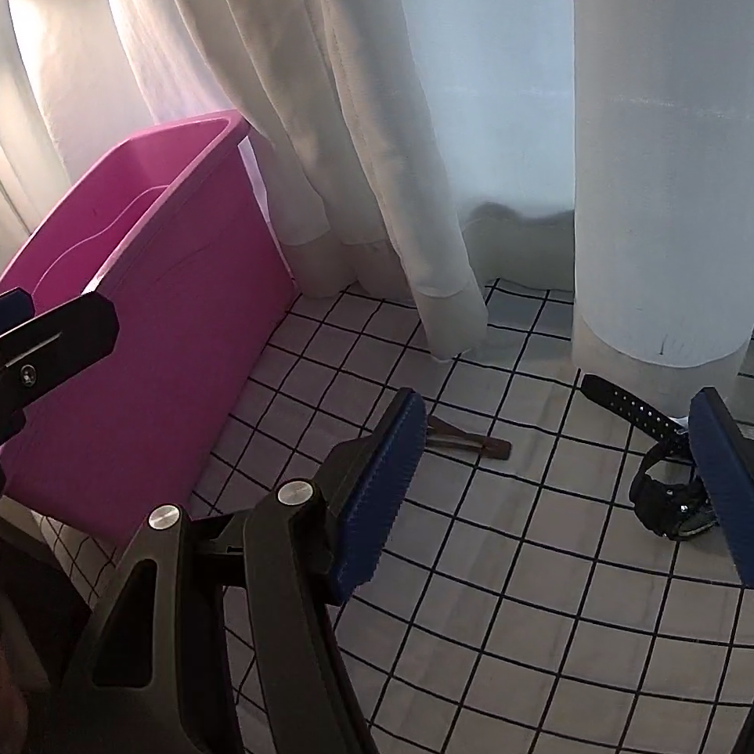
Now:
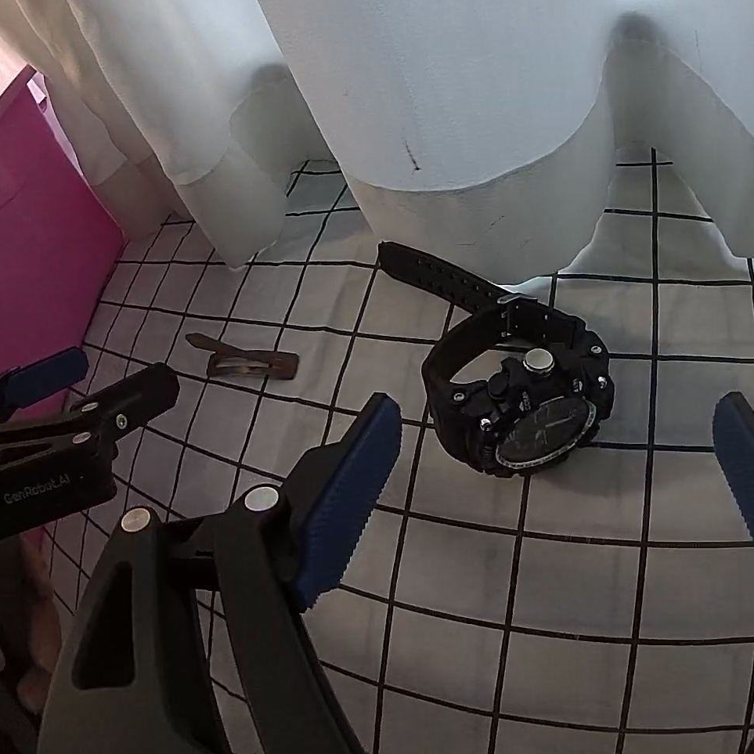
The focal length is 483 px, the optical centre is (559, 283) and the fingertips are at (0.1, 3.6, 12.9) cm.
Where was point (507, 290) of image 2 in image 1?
[678, 423]
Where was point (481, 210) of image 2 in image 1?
[685, 380]
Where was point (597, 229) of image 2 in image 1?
[732, 387]
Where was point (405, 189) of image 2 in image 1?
[641, 359]
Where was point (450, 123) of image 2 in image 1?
[692, 335]
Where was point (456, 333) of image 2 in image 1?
[657, 453]
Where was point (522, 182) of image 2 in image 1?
[715, 367]
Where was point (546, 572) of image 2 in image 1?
[684, 600]
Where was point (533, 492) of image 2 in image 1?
[681, 551]
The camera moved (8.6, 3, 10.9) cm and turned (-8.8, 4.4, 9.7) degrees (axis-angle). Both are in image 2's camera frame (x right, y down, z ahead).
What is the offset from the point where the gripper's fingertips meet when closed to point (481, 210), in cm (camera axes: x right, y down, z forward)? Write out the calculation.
In image 1: (685, 380)
Lens distortion: small
Without the rotation = (685, 380) rotated by (8.8, -4.4, -9.7) degrees = (652, 285)
Disparity in x = 652 - 481 = 171 px
Pixels from centre = 652 - 559 = 93 px
Depth = (focal length * move right - pixels from centre * move ahead) / disparity = (483 * 8.6 - 93 * 10.9) / 171 = (4153.8 - 1013.7) / 171 = 3140.1 / 171 = 18.4 cm
Right of the camera = (x - centre x) * depth / focal length = (481 - 559) * 18.4 / 483 = -3.0 cm
Down from the camera = (y - centre y) * depth / focal length = (210 - 283) * 18.4 / 483 = -2.8 cm
From the fingertips = (right, down, depth) - fingertips = (-3.0, -2.8, 18.4) - (0.1, 3.6, 12.9) = (-3.1, -6.4, 5.5) cm
Would closing now pinch that exact spot? no
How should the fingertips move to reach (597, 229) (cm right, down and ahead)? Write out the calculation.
In image 1: (732, 387)
Lens distortion: too large to triangulate
Depth by eye ~ 23.5 cm
Right of the camera = (x - centre x) * depth / focal length = (597 - 559) * 23.5 / 483 = 1.8 cm
Down from the camera = (y - centre y) * depth / focal length = (229 - 283) * 23.5 / 483 = -2.6 cm
From the fingertips = (right, down, depth) - fingertips = (1.8, -2.6, 23.5) - (0.1, 3.6, 12.9) = (1.7, -6.2, 10.6) cm
Would closing now pinch that exact spot? no
